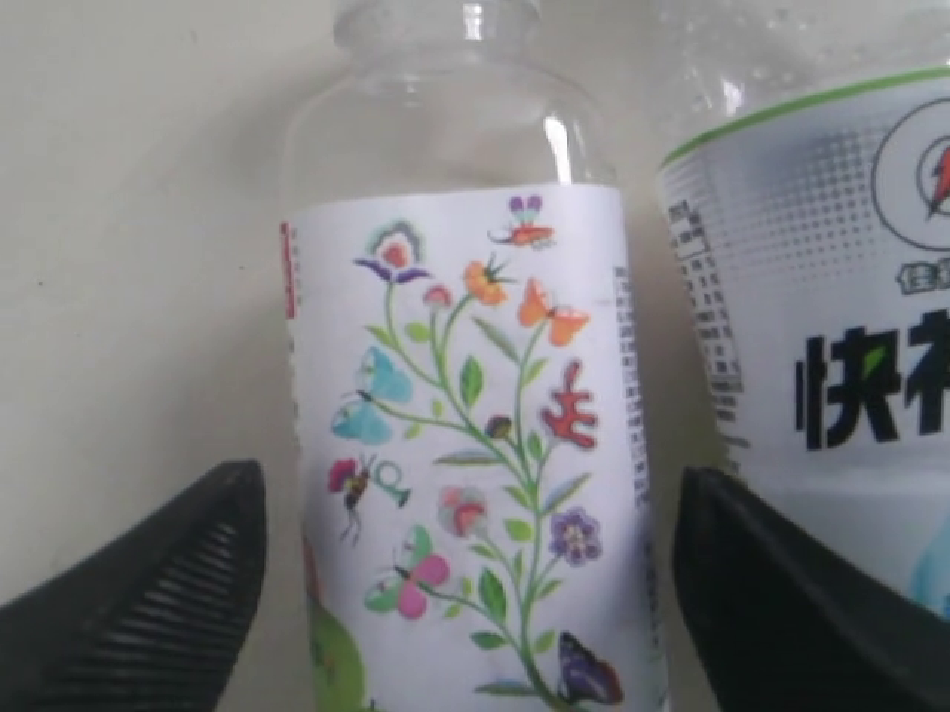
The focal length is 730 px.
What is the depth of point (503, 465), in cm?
11.3
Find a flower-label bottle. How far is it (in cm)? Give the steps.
Location: (477, 482)
Opposite edges: (293, 370), (634, 347)
Size in pixels = sqrt((634 - 293)^2 + (370 - 347)^2) = 342 px
True size ≈ 5.8 cm
Distance from the camera = focal length * true size / size in pixels = 730 * 5.8 / 342 = 12.4 cm
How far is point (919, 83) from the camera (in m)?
0.108
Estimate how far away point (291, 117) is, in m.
0.189
